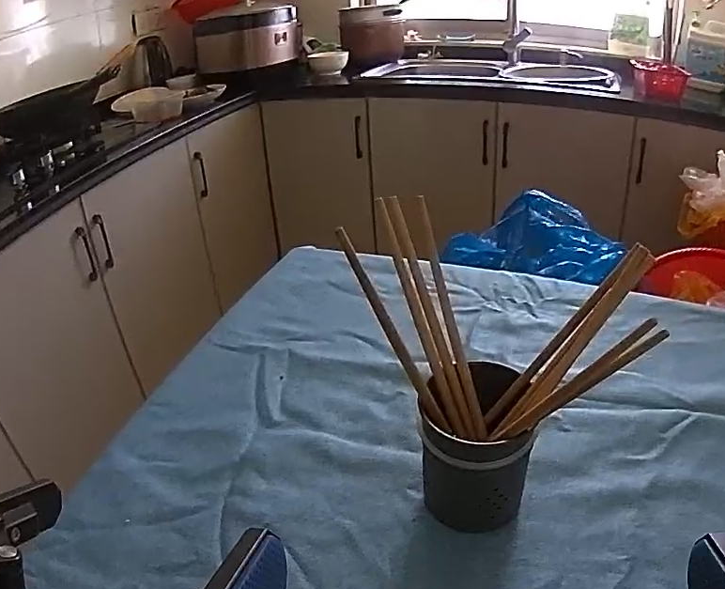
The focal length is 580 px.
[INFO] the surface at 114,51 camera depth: 67.8 inches.
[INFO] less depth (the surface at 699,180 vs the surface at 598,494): The surface at 598,494.
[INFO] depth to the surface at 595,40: 69.6 inches.
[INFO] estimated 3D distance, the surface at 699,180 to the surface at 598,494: 40.7 inches.
